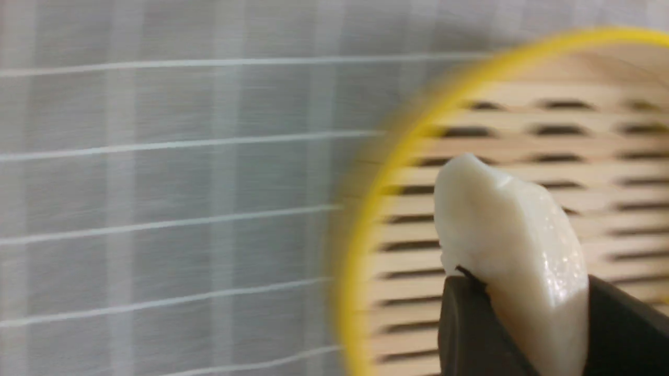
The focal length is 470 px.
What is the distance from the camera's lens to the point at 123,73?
0.238 m

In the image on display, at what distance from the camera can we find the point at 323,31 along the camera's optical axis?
25.5cm

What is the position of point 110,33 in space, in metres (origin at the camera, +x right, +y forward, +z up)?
(-0.113, 0.236, 0.080)

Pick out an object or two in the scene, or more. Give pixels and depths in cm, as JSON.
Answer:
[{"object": "dumpling", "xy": [512, 245], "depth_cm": 10.9}]

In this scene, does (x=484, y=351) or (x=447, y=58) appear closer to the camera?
(x=484, y=351)

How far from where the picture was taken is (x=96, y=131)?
23.7 cm

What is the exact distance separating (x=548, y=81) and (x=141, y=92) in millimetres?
206

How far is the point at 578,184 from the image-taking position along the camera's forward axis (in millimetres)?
248

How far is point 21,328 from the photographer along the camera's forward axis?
23.6 cm

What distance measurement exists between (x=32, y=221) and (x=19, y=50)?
84 millimetres

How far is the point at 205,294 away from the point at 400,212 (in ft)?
0.367

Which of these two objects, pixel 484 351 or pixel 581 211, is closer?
pixel 484 351

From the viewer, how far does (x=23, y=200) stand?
0.233m

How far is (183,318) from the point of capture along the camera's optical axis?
250 mm

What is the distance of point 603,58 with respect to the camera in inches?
9.37

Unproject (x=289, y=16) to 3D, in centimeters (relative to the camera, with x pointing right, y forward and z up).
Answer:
(-2.6, 25.1, 9.4)
